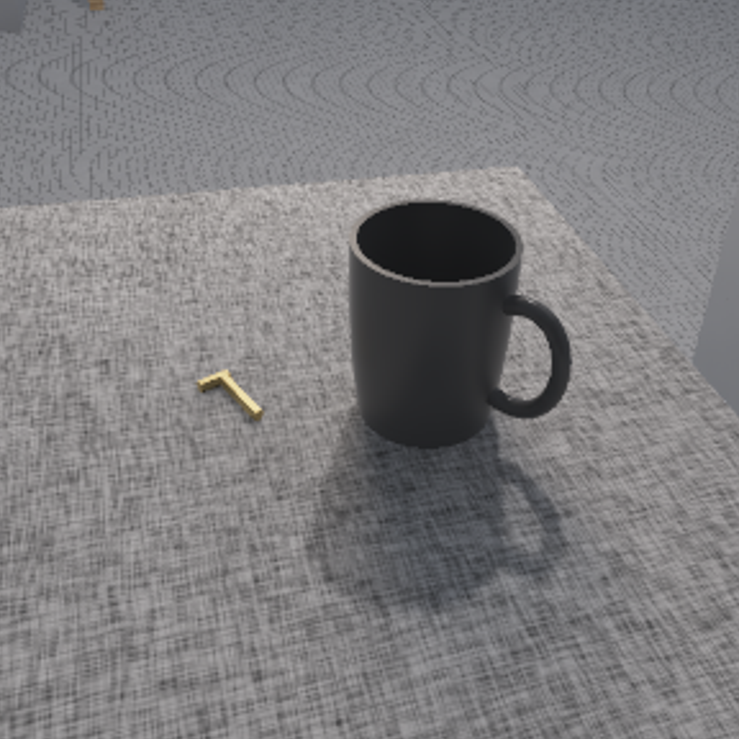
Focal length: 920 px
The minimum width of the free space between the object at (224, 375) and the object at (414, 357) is 2 inches.
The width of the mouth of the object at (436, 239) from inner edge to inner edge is 3 inches.
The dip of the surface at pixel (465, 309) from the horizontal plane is 90°.
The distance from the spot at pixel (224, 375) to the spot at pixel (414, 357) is 5 inches.
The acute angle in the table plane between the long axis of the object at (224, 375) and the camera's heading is 37°.
